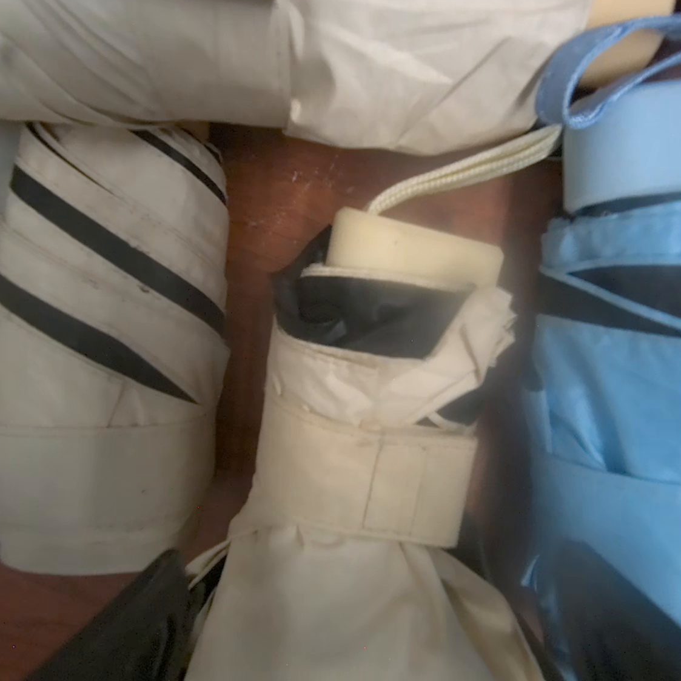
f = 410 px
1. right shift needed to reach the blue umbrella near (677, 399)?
Yep
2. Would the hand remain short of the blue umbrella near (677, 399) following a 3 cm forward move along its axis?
Nope
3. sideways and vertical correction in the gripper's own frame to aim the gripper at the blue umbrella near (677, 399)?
6.6 cm right; 3.4 cm up
